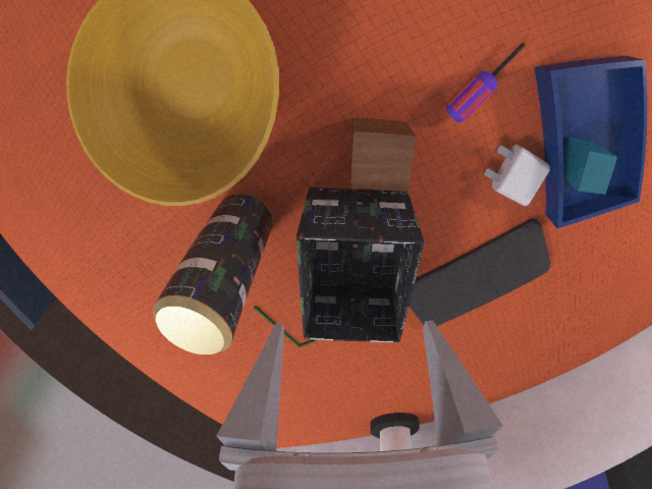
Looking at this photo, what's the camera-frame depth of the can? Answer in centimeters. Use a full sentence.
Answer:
The depth of the can is 18.4 cm.
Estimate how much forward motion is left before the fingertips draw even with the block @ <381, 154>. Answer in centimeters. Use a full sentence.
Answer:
The forward offset of the block @ <381, 154> from the gripper's fingertips along the tool axis is 11.3 cm.
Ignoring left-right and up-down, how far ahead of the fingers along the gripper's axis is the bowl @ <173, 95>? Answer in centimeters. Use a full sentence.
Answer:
The axial distance from the jaws to the bowl is 16.0 cm.
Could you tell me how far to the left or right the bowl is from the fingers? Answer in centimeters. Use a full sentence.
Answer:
The sideways correction needed to align the end effector with the bowl is 13.6 cm left.
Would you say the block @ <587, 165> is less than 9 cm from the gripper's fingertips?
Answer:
no
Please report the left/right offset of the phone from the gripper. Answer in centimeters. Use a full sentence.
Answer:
Measured left/right from the fingertips, the phone sits 14.3 cm right.
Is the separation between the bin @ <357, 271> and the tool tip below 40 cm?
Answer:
yes
